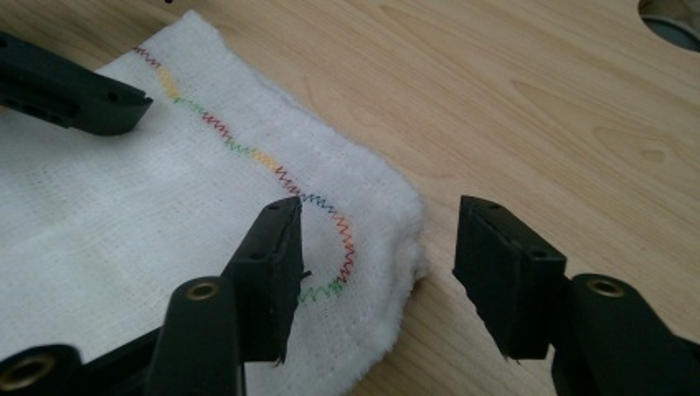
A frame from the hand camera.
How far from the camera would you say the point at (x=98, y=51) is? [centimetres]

Roughly 16.1 centimetres

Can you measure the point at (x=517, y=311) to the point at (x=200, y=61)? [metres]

Roughly 0.147 metres

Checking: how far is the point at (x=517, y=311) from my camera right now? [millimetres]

Roughly 69 millimetres

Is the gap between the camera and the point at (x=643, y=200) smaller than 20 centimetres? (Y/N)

Y

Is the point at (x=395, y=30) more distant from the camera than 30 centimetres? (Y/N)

N

